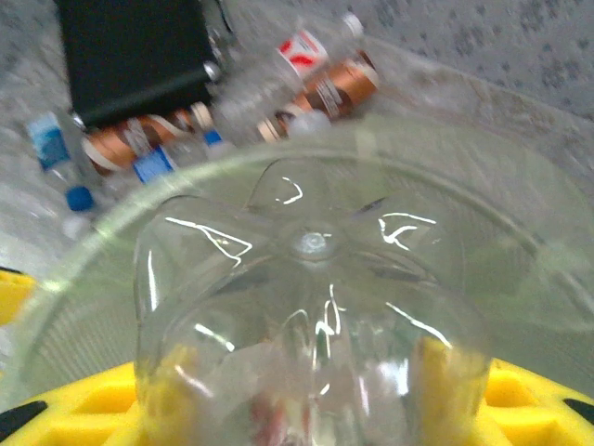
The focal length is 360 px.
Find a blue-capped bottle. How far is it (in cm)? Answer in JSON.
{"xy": [79, 197], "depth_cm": 47.0}
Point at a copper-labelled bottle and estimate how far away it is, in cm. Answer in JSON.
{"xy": [336, 85], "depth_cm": 44.4}
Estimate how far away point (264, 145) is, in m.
0.174
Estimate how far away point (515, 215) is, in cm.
14.5
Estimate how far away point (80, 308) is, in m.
0.176
